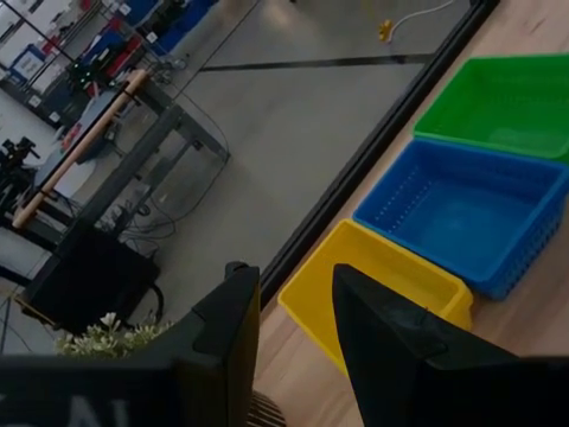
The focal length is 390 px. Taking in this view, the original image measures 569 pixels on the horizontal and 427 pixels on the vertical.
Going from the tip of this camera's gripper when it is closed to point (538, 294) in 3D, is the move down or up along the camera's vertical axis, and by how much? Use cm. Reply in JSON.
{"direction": "down", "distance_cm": 4.8}

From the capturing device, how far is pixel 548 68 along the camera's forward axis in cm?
39.8

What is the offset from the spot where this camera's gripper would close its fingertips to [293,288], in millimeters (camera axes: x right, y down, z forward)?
(4, 60, 298)

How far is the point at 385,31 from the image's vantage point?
10.101 feet

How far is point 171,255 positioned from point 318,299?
260.4 centimetres

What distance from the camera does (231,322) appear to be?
69 millimetres

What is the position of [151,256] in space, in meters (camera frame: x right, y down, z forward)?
(-1.056, 0.343, 2.977)

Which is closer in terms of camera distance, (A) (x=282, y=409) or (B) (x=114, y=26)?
(A) (x=282, y=409)

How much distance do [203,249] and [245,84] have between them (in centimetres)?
211.9

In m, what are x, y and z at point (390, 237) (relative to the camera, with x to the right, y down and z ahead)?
(0.103, 0.024, 0.381)

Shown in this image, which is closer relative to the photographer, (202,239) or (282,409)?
(282,409)

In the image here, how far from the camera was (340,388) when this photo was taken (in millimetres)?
387

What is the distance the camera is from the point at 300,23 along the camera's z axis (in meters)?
4.251

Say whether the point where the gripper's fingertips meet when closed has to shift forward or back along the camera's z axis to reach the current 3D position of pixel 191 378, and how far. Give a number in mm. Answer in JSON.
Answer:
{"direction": "back", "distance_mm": 70}

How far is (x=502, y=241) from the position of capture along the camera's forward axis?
0.368 meters

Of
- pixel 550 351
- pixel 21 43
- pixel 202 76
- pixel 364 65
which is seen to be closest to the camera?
pixel 550 351

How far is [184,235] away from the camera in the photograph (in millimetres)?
2940

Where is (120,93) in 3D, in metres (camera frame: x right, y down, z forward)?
(-1.110, -0.811, 2.538)

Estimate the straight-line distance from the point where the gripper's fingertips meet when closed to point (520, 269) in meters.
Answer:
0.292

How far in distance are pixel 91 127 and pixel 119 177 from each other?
408 millimetres

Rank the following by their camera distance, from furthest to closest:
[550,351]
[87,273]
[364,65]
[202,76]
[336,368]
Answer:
[202,76] > [364,65] > [87,273] > [336,368] > [550,351]

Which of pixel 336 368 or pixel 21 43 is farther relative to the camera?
pixel 21 43

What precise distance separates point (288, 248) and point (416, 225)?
17.6 cm

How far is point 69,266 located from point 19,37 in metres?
2.702

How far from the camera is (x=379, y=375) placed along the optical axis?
7.6cm

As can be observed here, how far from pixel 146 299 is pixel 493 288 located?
248.6 centimetres

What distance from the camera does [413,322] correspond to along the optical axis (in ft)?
0.236
